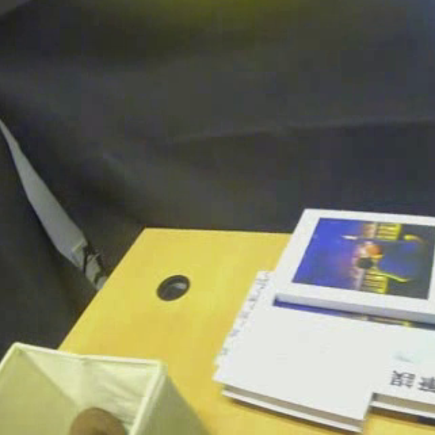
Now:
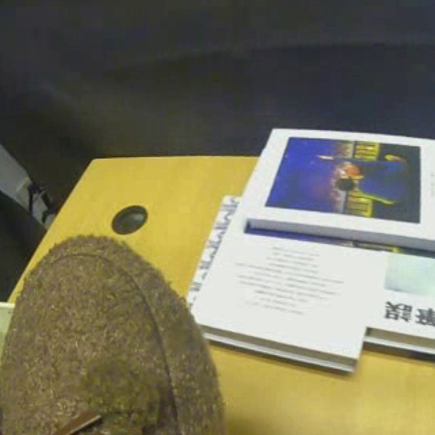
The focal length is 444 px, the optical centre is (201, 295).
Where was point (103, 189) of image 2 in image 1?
[151, 257]
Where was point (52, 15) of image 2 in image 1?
[111, 89]
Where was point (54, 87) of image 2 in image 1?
[112, 156]
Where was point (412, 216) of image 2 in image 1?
[423, 292]
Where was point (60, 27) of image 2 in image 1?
[118, 101]
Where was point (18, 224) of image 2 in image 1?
[71, 280]
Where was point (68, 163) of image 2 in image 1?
[121, 229]
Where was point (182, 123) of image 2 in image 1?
[227, 198]
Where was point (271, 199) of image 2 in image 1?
[298, 276]
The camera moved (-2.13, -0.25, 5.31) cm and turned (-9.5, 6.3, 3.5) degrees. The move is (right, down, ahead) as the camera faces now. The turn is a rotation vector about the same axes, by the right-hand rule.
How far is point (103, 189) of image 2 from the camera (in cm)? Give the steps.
Match in image 1: (151, 257)
Lens distortion: too large to triangulate
Estimated depth: about 70.7 cm
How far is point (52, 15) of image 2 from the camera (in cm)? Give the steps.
Match in image 1: (111, 89)
Lens distortion: too large to triangulate
Estimated depth: about 54.0 cm
